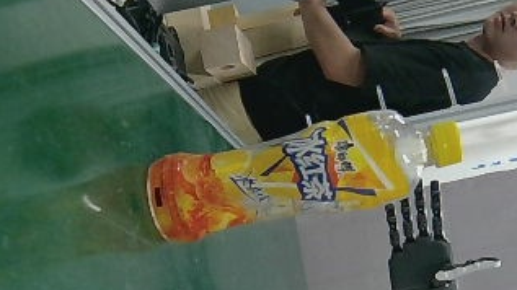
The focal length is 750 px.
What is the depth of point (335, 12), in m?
1.997
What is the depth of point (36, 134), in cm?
36.0
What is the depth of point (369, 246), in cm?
162.5
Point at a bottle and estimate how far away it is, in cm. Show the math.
Pixel: (362, 160)
Endpoints: (297, 132), (313, 210)
Size in pixels = √((313 - 297)² + (210 - 132)²) = 80 px
True size ≈ 5.9 cm
Distance = focal length · true size / size in pixels = 750 · 5.9 / 80 = 55.3 cm
